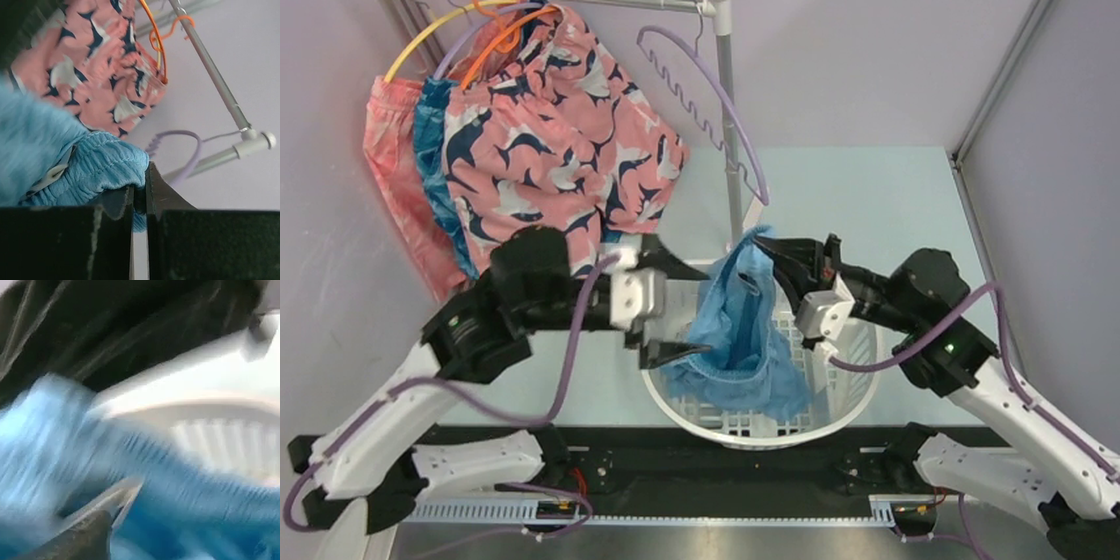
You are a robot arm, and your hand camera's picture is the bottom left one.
How much farther pixel (210, 433) is than pixel (41, 397) from the camera: 354 mm.
Measured from the camera, pixel (60, 303) is 166 mm away.
The distance from the camera to pixel (161, 434) is 543 mm.
A string stretched from pixel (67, 545) to pixel (210, 433) would measure 426 mm.
Pixel (17, 534) is at a depth of 185 mm.
In the real scene, pixel (161, 434) and pixel (41, 397) are separated by 375 mm, point to point.
The straight-line distance between pixel (60, 303) and pixel (17, 534) is 89 mm.
